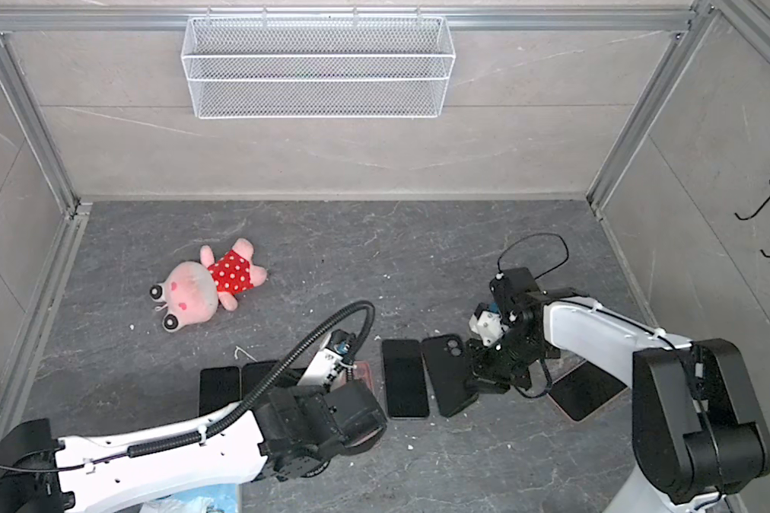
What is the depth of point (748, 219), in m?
0.829
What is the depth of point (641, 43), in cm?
99.7
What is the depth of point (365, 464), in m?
0.867
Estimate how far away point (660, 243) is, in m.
1.075
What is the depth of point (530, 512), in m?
0.823
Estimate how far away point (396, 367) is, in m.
0.975
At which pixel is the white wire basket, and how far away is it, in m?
(334, 74), 1.026 m
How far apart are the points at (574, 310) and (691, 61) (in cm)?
63.6
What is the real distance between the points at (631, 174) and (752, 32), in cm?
40.3
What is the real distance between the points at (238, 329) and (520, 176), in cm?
71.3
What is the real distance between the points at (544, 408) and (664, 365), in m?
0.468
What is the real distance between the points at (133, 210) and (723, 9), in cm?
113.5
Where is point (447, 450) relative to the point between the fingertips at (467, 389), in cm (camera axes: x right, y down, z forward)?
-4.6, 8.5, -5.0
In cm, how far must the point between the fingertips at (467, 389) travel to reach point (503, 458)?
11.7
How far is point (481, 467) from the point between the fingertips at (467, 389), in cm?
12.4
